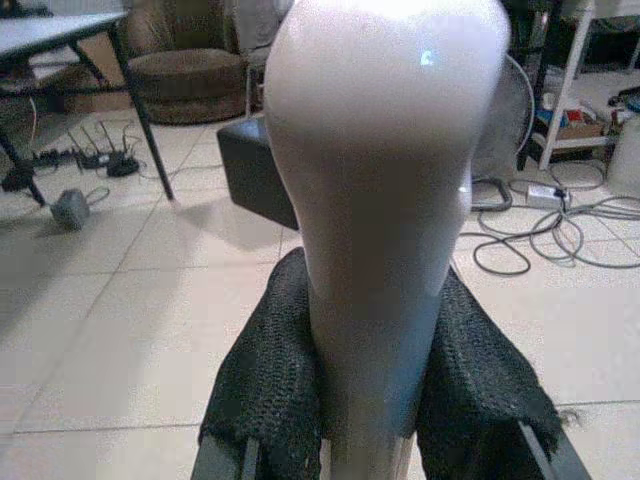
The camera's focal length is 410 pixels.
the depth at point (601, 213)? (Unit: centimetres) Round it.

131 cm

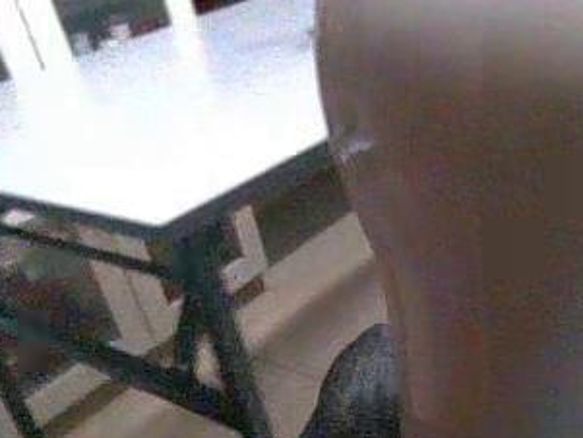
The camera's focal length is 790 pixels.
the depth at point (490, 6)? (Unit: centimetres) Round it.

6 cm

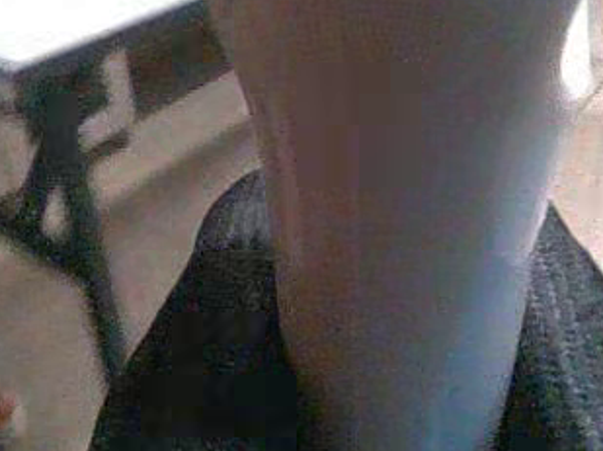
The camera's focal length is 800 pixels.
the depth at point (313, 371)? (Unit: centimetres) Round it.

6 cm

